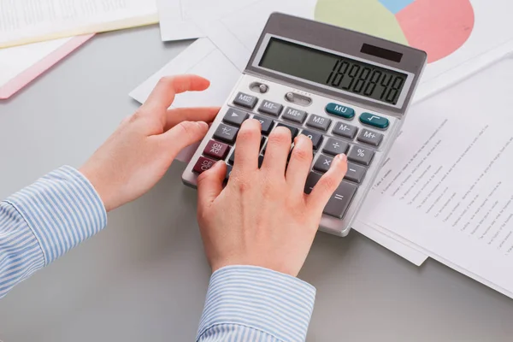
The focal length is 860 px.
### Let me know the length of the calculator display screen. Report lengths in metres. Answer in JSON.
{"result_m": 0.120}

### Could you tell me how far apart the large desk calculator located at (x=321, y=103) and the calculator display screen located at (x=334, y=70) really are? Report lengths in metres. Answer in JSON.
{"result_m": 0.035}

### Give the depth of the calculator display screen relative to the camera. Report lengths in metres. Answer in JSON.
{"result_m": 0.722}

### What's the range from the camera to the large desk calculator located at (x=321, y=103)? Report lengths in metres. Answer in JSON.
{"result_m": 0.707}

